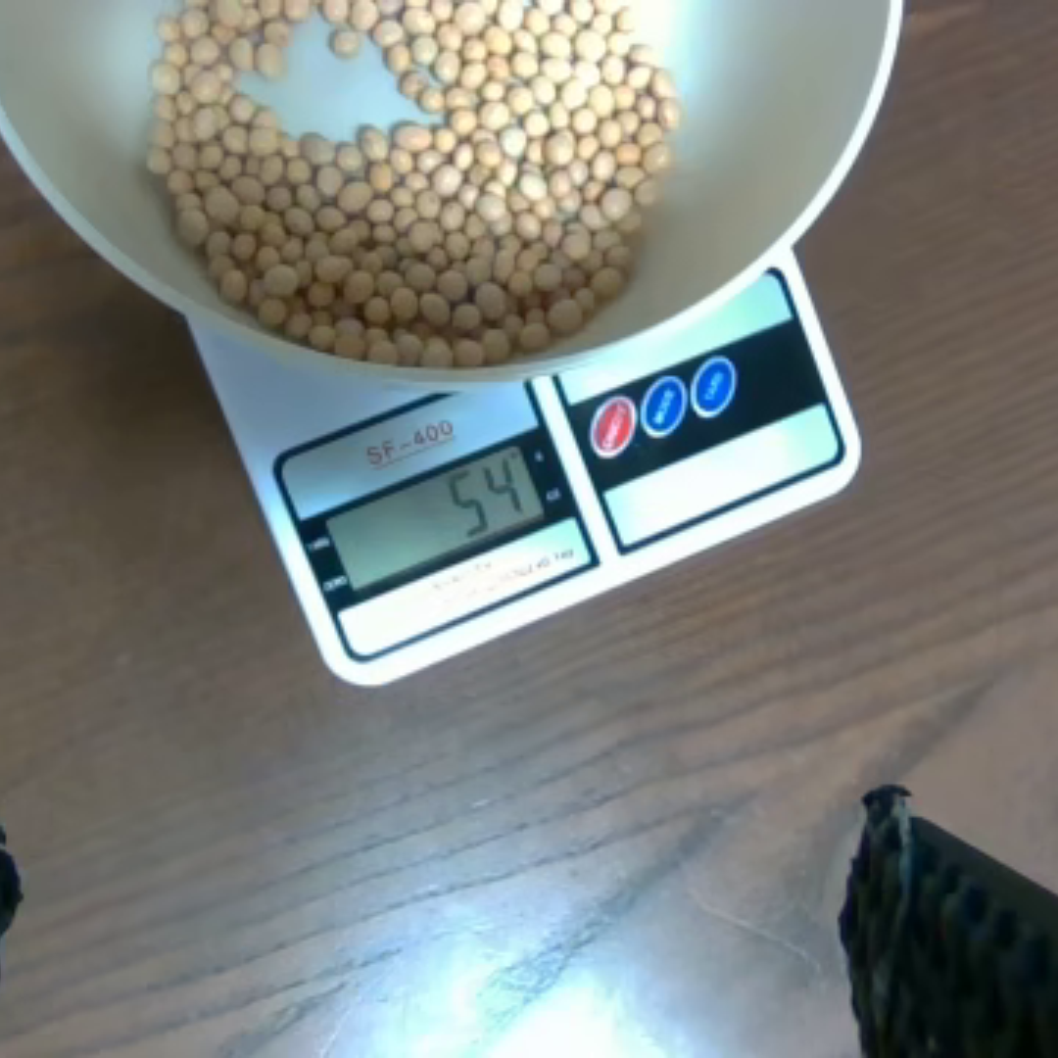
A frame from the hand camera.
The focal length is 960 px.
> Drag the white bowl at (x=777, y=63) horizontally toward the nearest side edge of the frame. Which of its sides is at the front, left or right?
right
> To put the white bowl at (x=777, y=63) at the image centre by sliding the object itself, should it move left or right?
left
